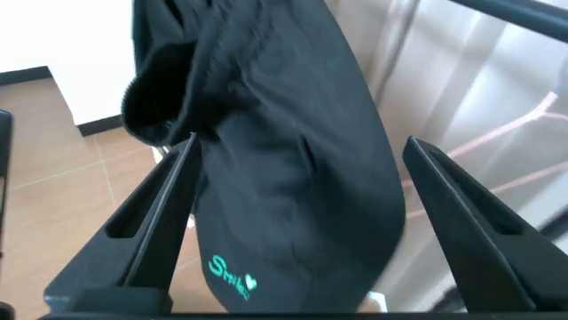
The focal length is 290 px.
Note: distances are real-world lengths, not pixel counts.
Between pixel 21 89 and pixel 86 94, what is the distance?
824 millimetres

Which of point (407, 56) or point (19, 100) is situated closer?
point (407, 56)

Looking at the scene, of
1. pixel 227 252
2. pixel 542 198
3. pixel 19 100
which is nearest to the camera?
pixel 227 252

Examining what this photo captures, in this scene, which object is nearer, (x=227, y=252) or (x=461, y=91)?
(x=227, y=252)

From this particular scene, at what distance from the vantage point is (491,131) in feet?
1.968

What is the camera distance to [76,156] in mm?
1744

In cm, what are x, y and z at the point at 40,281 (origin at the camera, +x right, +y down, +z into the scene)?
(-103.6, 51.8, 121.4)

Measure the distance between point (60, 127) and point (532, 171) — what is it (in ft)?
7.839

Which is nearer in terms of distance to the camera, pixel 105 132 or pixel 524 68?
pixel 524 68

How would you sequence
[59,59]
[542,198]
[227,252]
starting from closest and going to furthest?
1. [227,252]
2. [542,198]
3. [59,59]

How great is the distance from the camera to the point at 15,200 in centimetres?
147.1

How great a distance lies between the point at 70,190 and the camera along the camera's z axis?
1.561 m

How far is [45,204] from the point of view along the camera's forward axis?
148.1 cm

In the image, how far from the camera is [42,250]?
1.309 metres

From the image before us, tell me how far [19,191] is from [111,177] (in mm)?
442

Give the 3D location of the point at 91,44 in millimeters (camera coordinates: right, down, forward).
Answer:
(-1091, -665, 1628)

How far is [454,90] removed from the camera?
2.042ft

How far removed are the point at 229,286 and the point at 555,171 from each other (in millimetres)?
607

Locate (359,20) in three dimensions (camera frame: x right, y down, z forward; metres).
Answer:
(0.205, -0.369, 0.758)

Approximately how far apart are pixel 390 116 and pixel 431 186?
70.2cm

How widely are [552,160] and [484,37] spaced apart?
25.8cm

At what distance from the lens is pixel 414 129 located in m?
0.766

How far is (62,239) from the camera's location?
1.358m
